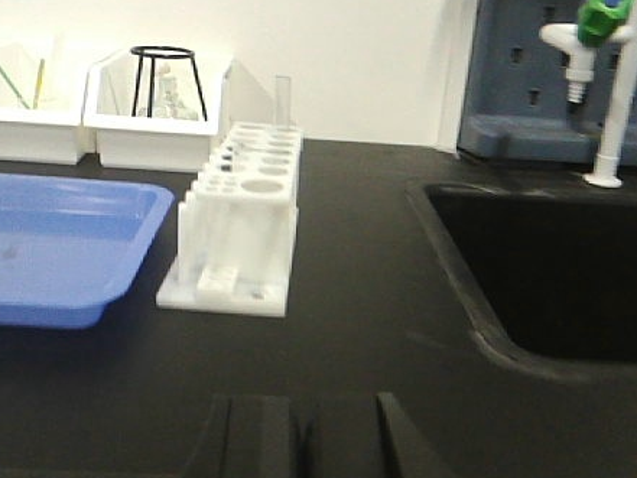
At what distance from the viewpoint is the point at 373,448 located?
0.103 m

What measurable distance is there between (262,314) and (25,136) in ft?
1.524

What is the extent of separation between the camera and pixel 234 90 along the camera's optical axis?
3.453ft

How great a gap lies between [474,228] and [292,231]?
1.229 feet

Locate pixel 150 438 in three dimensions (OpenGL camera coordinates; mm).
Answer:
(-95, -114, -401)

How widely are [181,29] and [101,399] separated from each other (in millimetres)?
713

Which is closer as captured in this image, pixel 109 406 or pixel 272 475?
pixel 272 475

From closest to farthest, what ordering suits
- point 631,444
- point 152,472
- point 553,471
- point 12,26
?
point 152,472 → point 553,471 → point 631,444 → point 12,26

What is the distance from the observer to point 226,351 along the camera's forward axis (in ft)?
1.612

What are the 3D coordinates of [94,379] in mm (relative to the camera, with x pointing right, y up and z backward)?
(-143, -90, -450)

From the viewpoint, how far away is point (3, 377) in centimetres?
44.4

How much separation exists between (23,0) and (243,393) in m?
0.785

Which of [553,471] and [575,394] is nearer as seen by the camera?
[553,471]

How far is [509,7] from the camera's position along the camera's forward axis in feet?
3.276

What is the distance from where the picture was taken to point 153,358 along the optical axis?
0.477 metres

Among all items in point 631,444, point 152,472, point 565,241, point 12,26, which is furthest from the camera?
point 12,26

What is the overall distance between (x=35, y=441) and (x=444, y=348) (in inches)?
11.07

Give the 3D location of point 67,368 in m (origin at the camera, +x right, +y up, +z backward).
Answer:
(-0.163, -0.085, -0.458)

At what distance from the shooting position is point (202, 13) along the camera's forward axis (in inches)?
39.87

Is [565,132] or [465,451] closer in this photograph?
[465,451]

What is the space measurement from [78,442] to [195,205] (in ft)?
0.694

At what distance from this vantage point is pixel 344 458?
0.101 meters

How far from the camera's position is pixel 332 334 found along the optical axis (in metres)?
0.527
